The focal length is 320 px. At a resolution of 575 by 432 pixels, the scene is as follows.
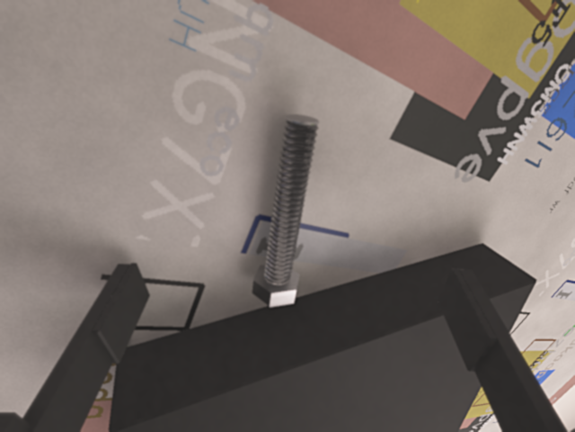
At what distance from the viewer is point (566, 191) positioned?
0.545 ft

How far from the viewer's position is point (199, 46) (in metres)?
0.078

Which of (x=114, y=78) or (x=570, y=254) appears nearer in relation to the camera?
(x=114, y=78)

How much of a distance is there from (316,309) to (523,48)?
122mm

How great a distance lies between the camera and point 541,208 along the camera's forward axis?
0.166m

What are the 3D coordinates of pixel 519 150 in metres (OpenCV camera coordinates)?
(0.101, -0.028, 0.138)

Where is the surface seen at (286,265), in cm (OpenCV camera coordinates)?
(0.0, 1.7, 10.9)

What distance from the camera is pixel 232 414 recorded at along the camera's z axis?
0.110 metres

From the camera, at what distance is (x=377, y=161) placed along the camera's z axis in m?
0.115

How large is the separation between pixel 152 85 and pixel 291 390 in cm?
10.9

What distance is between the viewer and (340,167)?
0.363 feet

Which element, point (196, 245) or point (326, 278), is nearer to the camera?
point (196, 245)

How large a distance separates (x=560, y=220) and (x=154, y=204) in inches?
8.35

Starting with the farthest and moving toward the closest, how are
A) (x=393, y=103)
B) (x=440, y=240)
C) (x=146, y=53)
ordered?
(x=440, y=240)
(x=393, y=103)
(x=146, y=53)

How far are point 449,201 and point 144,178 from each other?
0.122 metres

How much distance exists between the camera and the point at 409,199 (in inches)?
5.11

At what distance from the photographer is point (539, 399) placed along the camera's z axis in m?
0.066

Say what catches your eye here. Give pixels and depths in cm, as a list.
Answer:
- box (321, 359): 11.2 cm
- bolt (287, 212): 9.8 cm
